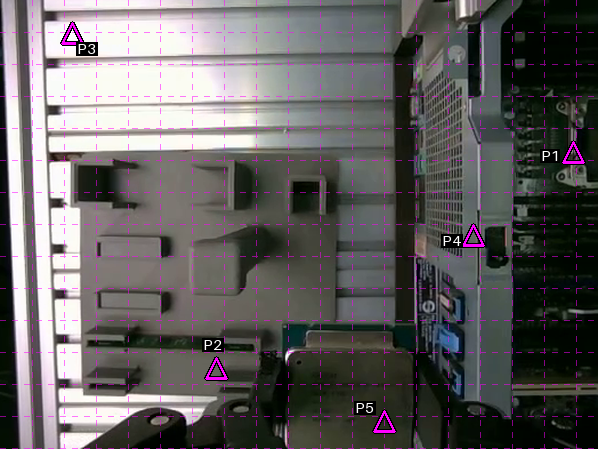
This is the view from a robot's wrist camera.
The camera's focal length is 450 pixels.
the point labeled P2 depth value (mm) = 392
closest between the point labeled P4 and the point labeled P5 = point labeled P5
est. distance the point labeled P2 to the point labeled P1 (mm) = 343
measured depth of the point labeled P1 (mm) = 345
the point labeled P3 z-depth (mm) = 389
